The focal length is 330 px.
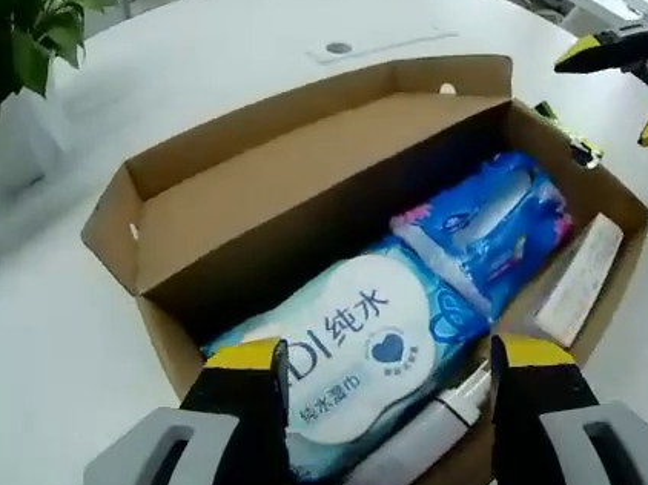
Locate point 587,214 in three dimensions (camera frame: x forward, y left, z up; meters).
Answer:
(0.191, -0.201, 0.016)

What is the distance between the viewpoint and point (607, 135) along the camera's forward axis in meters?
0.317

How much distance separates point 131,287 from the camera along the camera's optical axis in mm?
137

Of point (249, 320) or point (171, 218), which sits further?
point (171, 218)

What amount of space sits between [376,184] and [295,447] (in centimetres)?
15.0

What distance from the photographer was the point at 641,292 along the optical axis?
0.658 feet

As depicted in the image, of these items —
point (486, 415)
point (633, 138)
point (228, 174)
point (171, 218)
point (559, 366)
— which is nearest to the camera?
point (559, 366)

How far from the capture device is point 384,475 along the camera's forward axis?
5.51 inches

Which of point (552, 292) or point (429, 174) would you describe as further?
point (429, 174)

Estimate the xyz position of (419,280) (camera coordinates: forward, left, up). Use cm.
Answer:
(17.2, -5.2, -2.1)

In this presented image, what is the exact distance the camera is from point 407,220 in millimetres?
206

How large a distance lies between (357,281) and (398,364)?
47mm

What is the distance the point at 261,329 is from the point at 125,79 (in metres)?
0.499

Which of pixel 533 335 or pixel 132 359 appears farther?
pixel 132 359

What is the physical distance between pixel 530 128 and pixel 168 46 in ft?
1.922

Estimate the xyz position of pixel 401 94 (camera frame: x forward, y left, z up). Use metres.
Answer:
(0.313, -0.079, 0.157)

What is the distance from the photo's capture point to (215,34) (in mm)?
476

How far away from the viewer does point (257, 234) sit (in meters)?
0.159

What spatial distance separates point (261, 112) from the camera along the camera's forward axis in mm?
276

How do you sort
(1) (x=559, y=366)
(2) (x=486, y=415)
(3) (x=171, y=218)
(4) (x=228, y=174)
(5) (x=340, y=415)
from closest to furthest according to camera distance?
(1) (x=559, y=366) → (5) (x=340, y=415) → (2) (x=486, y=415) → (3) (x=171, y=218) → (4) (x=228, y=174)

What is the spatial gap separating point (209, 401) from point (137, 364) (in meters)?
0.181

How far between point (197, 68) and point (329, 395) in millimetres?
462

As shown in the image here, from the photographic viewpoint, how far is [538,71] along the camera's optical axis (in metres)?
0.405
